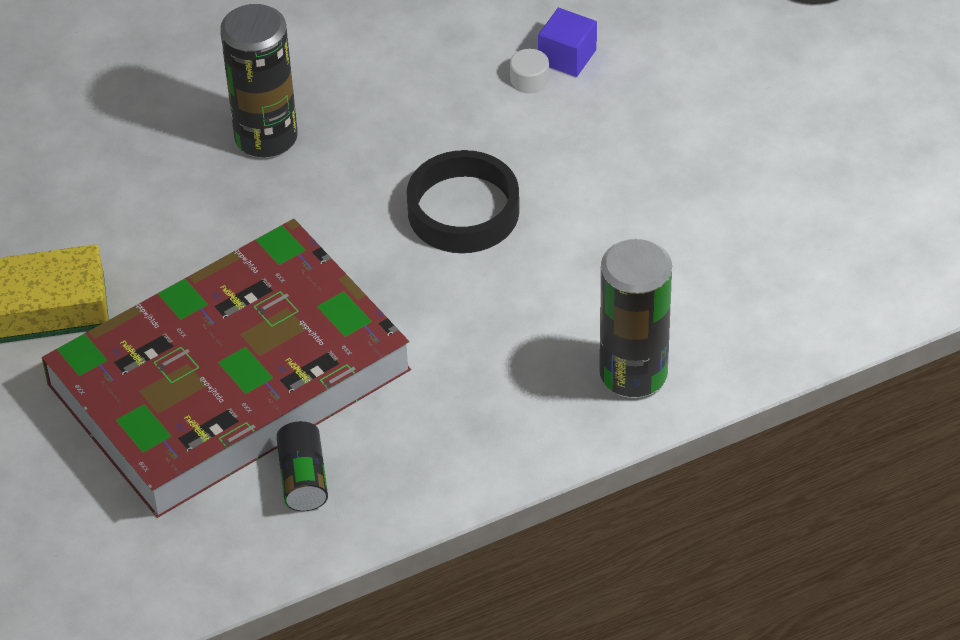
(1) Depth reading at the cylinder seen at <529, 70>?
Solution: about 2.43 m
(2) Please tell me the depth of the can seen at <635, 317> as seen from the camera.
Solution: about 2.16 m
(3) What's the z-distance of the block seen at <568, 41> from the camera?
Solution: about 2.43 m
